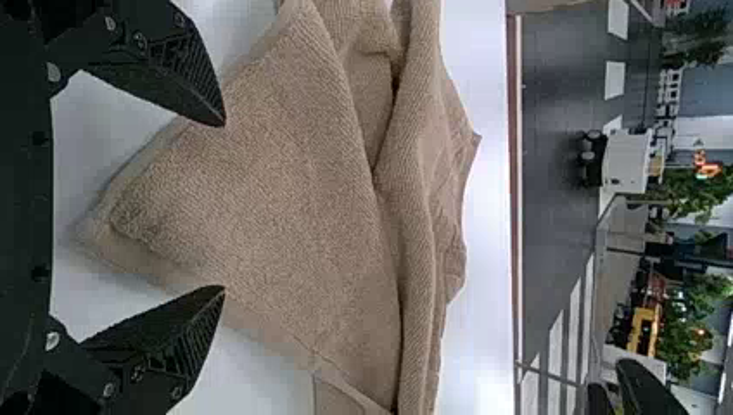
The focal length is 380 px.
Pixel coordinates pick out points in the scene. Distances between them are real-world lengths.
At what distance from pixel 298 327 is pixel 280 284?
0.035m

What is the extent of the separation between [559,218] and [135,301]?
443.9 centimetres

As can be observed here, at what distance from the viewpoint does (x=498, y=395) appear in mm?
587

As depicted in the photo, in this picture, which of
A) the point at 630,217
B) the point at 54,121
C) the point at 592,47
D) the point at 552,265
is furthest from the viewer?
the point at 630,217

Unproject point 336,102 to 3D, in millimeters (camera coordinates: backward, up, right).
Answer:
(-223, 61, -18)

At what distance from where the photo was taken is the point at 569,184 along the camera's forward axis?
426.6 centimetres

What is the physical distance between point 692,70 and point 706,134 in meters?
1.790

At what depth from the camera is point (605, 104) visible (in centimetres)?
557.9

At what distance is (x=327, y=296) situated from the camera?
0.854ft

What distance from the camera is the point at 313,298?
0.254 metres

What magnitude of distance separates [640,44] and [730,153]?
15.974 ft

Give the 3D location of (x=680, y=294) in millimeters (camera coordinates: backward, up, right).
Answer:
(-8441, -2029, 7144)

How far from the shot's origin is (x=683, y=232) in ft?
24.552

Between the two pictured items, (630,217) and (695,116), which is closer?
(630,217)

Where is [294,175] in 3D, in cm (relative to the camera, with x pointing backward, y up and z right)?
(-22.9, 1.9, -4.4)

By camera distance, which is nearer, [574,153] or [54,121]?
[54,121]

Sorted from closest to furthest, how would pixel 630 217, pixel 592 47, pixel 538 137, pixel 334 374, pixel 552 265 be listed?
1. pixel 334 374
2. pixel 538 137
3. pixel 552 265
4. pixel 592 47
5. pixel 630 217

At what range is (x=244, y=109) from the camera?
20.4cm

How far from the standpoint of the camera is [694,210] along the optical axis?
6928 mm

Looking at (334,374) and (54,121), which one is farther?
(334,374)

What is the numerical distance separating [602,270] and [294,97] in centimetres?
728.3

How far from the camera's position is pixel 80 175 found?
159 millimetres

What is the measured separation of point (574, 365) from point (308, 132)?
623.0 centimetres
